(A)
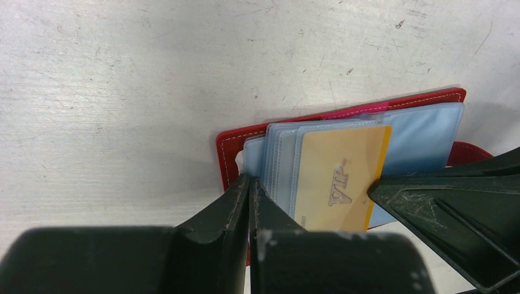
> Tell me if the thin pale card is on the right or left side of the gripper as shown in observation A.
right
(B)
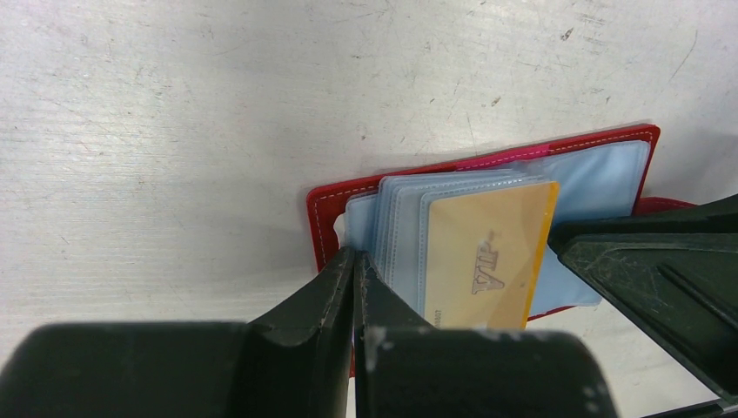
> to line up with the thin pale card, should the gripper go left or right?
right
